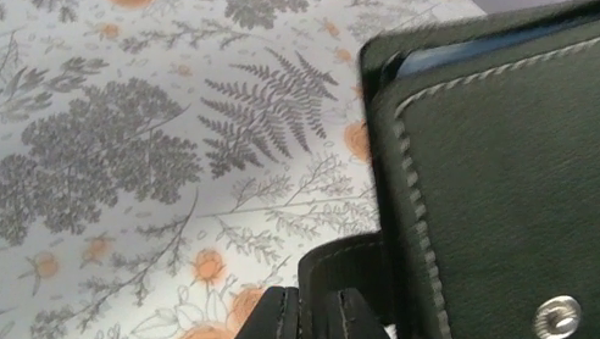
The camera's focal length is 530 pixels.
Less than 0.037 meters between the lens and the point at x=598, y=57? Yes or no?
no
Of the point at x=284, y=195 and the point at x=332, y=7, which sits deeper in the scene?
the point at x=332, y=7
Guess how far the point at x=128, y=305 is from the lens. Report lengths in metres.
roughly 0.308 meters
Now find how far the point at x=120, y=5 is from the point at x=343, y=131. Report lengths in metres.
roughly 0.212 meters
Based on this photo, what's the distance between the point at x=284, y=195 and the point at x=598, y=57 in metres?
roughly 0.304 meters
Could you estimate how far the point at x=120, y=5 is from the camera in metres?
roughly 0.427 meters
What distance separates the point at x=343, y=131 from the camera in metres?
roughly 0.437 meters
